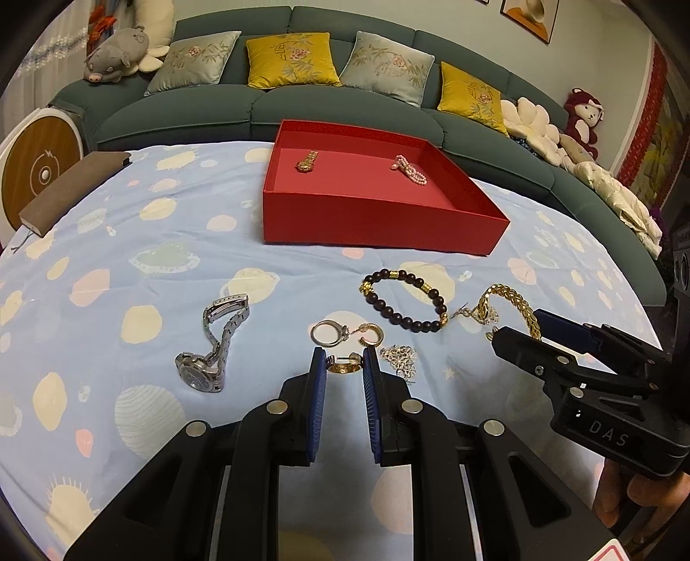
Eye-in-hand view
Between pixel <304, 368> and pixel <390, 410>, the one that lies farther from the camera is pixel <304, 368>.
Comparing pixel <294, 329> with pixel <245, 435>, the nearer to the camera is pixel <245, 435>.
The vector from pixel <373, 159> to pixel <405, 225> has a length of 22.3 cm.
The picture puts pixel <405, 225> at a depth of 22.3 cm.
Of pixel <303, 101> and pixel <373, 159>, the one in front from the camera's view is pixel <373, 159>.
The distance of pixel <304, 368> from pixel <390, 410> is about 8.8 cm.
